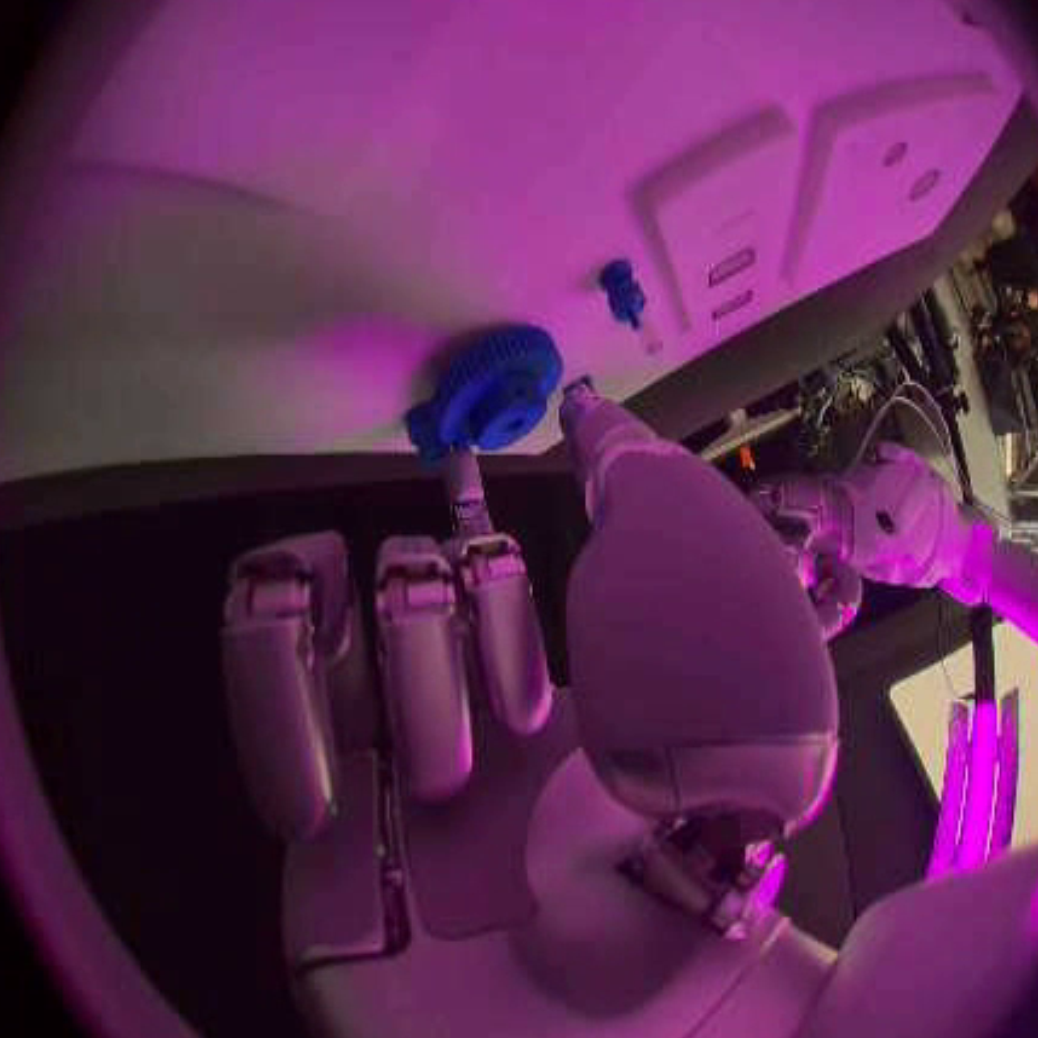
Prompt: So how long's the round blue toothed gear?
Response: Roughly 74 mm.

Prompt: Find the true width of the round blue toothed gear.
Response: Roughly 42 mm.

